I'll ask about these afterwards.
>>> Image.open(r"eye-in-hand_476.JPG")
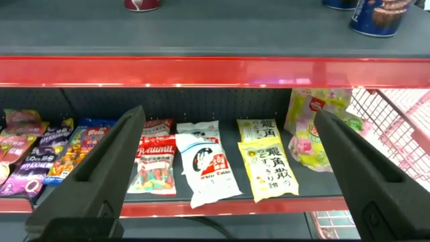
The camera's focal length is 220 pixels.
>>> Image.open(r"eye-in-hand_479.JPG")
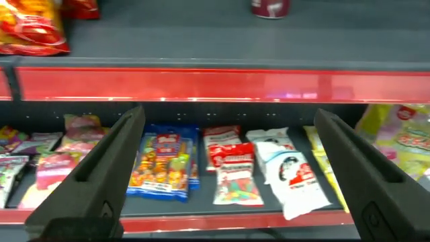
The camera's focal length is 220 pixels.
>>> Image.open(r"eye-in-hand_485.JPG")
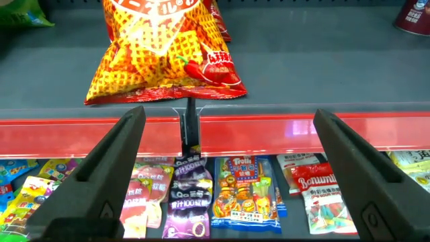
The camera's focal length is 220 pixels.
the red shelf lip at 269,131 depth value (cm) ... 20.7
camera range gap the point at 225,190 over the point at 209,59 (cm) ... 33.4
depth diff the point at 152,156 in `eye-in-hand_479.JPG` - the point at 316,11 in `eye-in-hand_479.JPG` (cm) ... 18.8
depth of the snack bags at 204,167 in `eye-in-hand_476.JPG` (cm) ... 57.3
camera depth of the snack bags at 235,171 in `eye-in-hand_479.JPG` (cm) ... 57.5
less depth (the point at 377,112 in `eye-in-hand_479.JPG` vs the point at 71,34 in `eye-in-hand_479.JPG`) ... point at 71,34 in `eye-in-hand_479.JPG`
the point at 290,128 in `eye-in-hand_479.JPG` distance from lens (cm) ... 71.6
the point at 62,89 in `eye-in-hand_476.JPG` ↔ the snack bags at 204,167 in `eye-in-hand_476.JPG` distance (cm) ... 48.1
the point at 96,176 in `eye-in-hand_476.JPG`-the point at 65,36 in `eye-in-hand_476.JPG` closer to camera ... point at 96,176 in `eye-in-hand_476.JPG`
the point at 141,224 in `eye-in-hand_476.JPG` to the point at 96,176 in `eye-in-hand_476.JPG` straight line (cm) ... 87.3
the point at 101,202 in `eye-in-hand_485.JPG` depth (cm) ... 7.5
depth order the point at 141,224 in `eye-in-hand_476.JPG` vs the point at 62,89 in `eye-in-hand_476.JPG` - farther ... point at 141,224 in `eye-in-hand_476.JPG`
